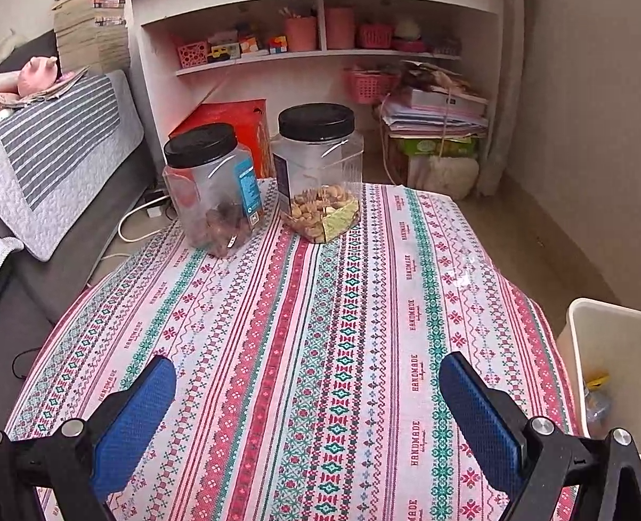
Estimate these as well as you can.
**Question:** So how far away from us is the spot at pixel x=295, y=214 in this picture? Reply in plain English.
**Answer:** About 44.2 cm from the camera.

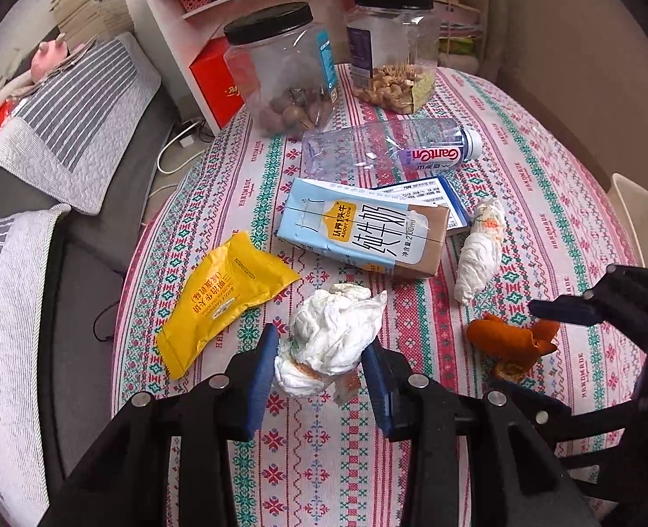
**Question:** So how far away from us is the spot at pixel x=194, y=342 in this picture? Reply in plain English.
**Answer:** About 18.3 cm from the camera.

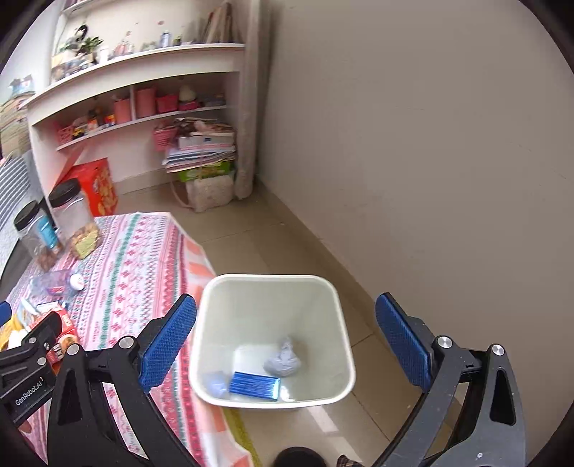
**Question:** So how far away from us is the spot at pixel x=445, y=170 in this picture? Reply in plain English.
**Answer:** About 31.8 cm from the camera.

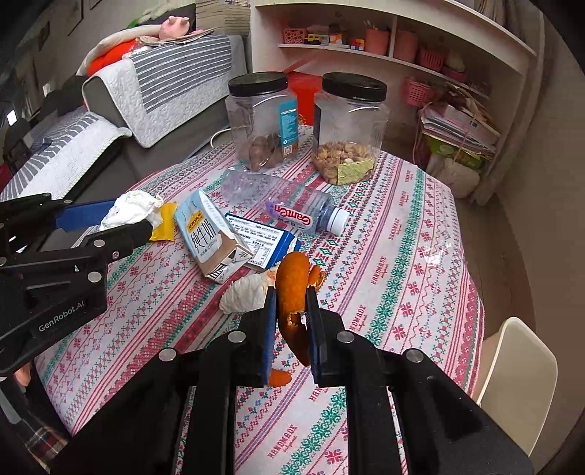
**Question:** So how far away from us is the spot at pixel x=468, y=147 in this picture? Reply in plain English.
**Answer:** About 57.3 cm from the camera.

